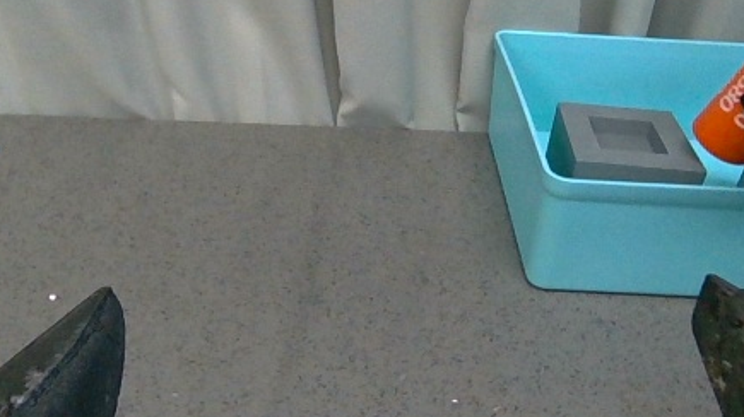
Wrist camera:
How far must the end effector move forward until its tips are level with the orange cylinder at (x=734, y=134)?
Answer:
It's 32.0 cm.
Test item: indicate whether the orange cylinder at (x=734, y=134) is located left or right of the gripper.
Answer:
Confirmed: right.
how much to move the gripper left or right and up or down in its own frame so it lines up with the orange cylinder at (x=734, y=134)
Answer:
Move 25.1 cm to the right and 12.9 cm down.
